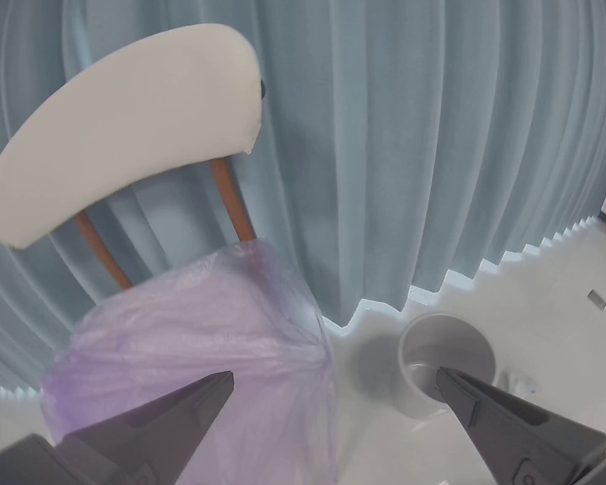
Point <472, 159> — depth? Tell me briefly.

Looks like 16.7 inches.

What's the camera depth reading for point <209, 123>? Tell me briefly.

It's 8.9 inches away.

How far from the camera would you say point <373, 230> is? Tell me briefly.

About 23.1 inches.

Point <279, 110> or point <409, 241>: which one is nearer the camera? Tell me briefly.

point <279, 110>

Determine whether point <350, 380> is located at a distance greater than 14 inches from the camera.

Yes

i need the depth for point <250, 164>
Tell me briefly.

It's roughly 14.3 inches from the lens.

